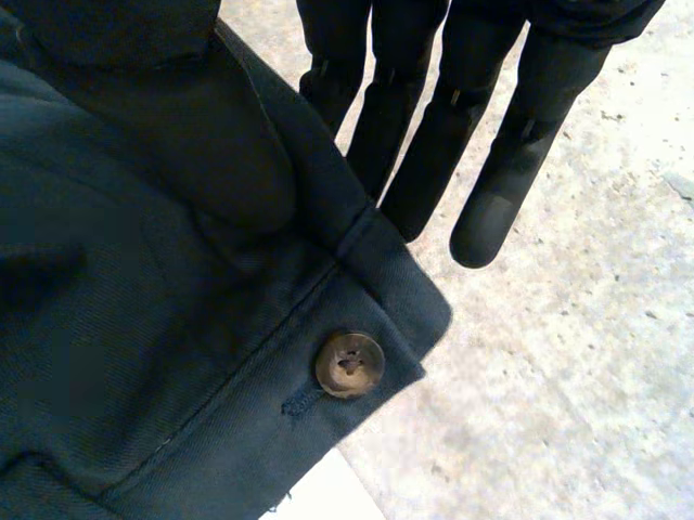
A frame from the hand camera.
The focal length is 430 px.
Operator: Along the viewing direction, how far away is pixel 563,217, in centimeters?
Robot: roughly 54.5 cm
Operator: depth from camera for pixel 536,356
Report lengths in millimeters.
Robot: roughly 550 mm
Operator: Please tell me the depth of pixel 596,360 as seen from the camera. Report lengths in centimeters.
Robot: roughly 53.0 cm
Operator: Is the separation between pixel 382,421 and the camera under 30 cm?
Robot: nope
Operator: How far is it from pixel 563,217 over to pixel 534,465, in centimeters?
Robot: roughly 32.3 cm
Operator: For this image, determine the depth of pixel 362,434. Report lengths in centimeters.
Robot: roughly 61.5 cm
